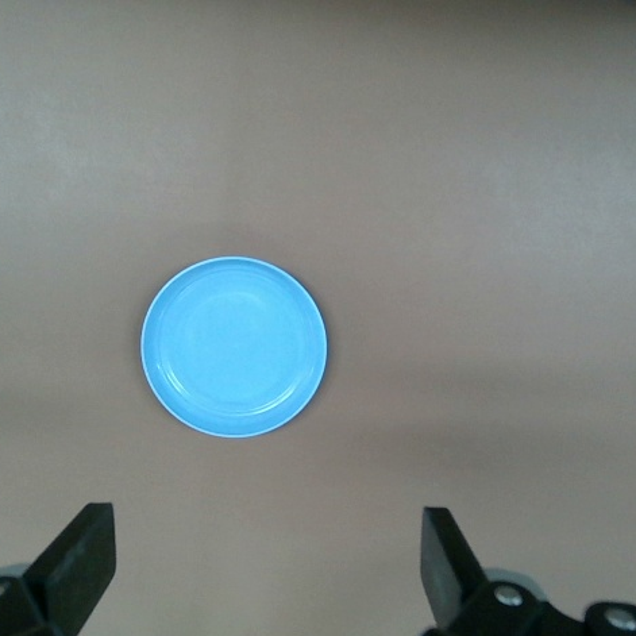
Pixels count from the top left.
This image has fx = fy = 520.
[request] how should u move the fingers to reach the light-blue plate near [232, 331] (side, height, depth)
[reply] 6.7 centimetres left; 0.6 centimetres up; 41.8 centimetres forward
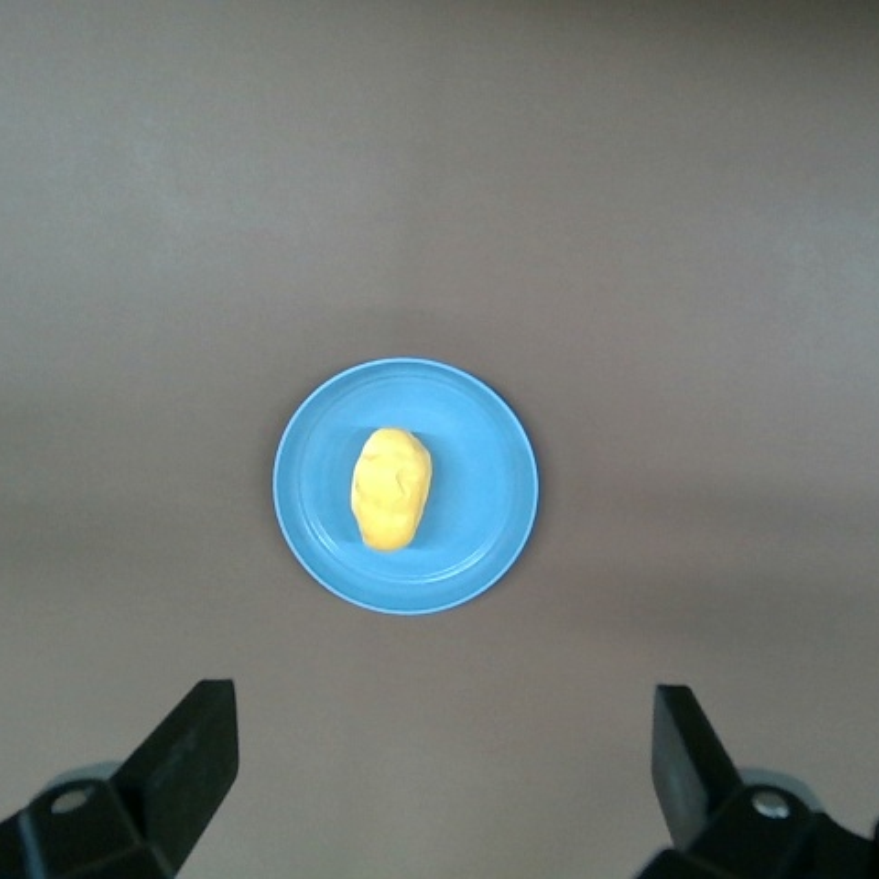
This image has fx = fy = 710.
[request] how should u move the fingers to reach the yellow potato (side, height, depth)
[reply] 5.9 centimetres left; 0.3 centimetres up; 33.5 centimetres forward
